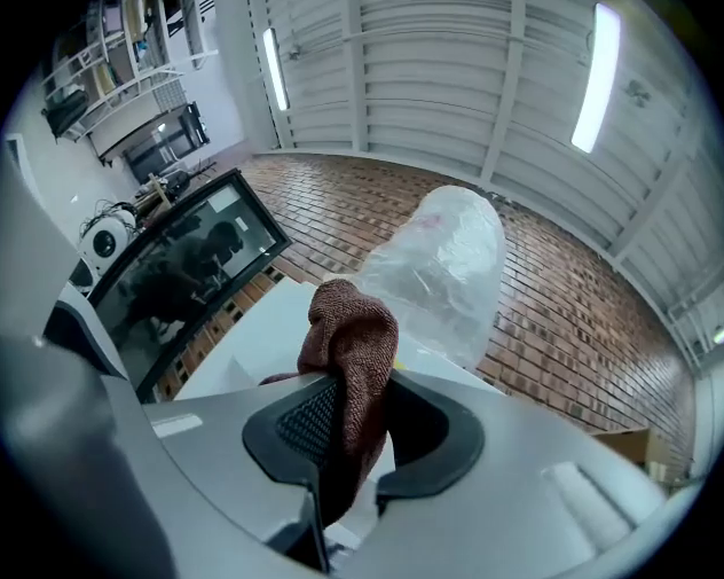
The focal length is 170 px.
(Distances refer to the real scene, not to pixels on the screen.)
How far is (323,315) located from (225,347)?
124 millimetres

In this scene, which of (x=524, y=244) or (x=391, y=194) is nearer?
(x=524, y=244)

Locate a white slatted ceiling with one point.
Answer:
(455, 63)

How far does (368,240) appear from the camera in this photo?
0.827 meters

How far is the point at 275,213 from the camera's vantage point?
1046mm

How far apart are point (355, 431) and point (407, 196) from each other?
4.072ft

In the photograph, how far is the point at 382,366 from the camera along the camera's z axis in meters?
0.093

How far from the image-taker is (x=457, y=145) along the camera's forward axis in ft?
4.293

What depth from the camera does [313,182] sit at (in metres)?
1.282

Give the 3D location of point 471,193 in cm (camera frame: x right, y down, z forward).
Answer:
(27.0, -23.6, 34.9)

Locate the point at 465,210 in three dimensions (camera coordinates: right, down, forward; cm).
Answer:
(20.5, -15.6, 29.3)

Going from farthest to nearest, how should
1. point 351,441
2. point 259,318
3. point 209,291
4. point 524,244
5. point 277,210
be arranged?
1. point 277,210
2. point 524,244
3. point 209,291
4. point 259,318
5. point 351,441

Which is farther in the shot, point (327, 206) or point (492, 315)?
point (327, 206)

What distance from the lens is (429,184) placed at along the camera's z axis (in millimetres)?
1164

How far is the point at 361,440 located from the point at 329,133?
3.044 m

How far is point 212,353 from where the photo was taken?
0.448 feet

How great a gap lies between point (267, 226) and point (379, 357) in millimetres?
684

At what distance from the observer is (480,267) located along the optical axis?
23.1 centimetres
